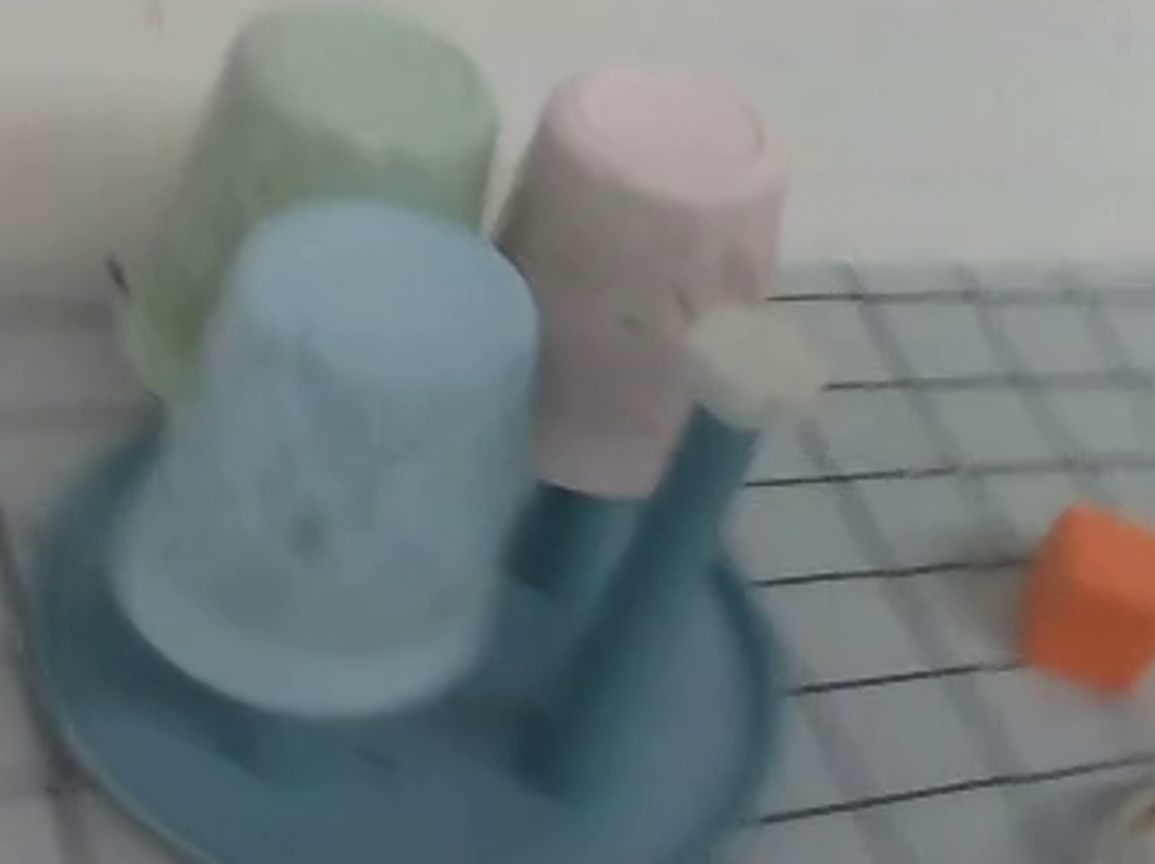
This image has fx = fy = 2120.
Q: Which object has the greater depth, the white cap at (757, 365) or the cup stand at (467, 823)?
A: The cup stand
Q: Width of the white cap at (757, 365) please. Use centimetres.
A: 2.8 cm
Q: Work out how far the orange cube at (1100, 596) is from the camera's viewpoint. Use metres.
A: 0.603 m
